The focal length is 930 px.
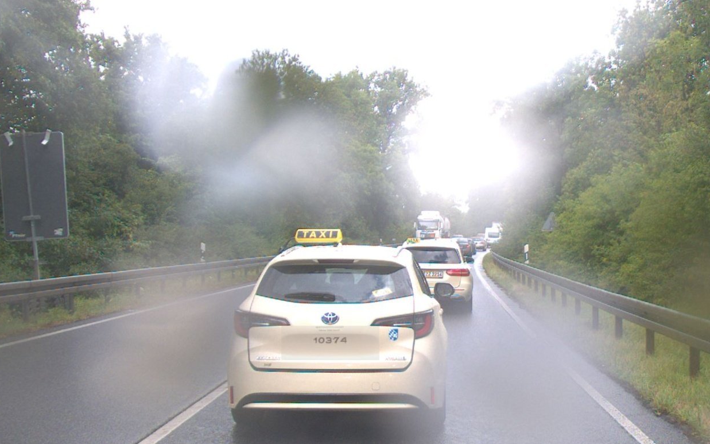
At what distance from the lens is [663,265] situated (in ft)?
70.7

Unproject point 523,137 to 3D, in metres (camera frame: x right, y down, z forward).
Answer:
(10.28, -4.92, 55.92)

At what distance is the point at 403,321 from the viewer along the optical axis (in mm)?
6781

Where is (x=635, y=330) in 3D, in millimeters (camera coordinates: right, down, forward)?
(4186, 1544, 13520)

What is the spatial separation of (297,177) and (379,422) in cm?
5260

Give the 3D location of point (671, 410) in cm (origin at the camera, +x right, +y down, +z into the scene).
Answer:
(278, 158, 792)

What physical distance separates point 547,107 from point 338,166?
15700 millimetres

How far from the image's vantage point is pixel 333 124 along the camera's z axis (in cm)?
6651

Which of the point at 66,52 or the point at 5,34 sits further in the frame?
the point at 66,52

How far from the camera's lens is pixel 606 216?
29504 millimetres

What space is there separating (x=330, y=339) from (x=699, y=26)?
16.4 metres

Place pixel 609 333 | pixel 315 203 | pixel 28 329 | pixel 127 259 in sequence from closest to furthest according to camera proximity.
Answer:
pixel 609 333 < pixel 28 329 < pixel 127 259 < pixel 315 203

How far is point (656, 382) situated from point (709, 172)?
11.1m

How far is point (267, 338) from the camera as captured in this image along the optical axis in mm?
6795

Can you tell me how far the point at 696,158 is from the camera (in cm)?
2209

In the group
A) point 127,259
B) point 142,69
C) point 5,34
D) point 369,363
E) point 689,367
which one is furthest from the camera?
point 142,69

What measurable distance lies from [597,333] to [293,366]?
830 centimetres

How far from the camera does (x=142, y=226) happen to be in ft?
102

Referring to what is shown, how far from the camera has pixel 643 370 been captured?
9.81 metres

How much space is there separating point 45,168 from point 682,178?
14918 millimetres

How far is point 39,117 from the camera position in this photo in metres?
26.0

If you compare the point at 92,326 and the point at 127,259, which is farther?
the point at 127,259
